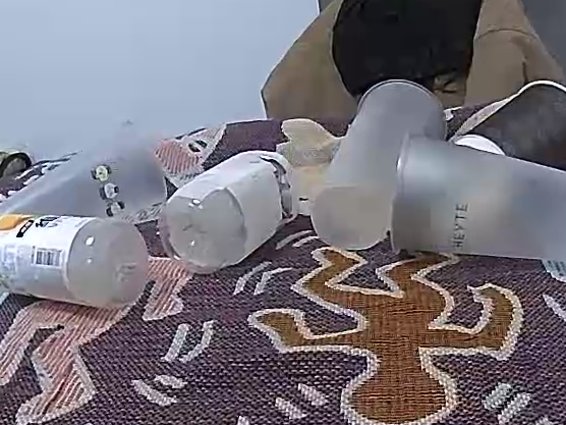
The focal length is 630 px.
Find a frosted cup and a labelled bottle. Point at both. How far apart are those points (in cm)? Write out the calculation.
Frosted cup: at (358, 188), depth ≈ 43.9 cm
Labelled bottle: at (87, 261), depth ≈ 40.5 cm
Gap in the image plane ≈ 19.2 cm
Depth gap = 43.9 - 40.5 = 3.4 cm
Distance = √(gap in the image plane² + depth gap²) = √(19.2² + 3.4²) = 19.5 cm
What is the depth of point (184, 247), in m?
0.45
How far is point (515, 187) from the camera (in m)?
0.39
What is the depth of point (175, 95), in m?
1.88
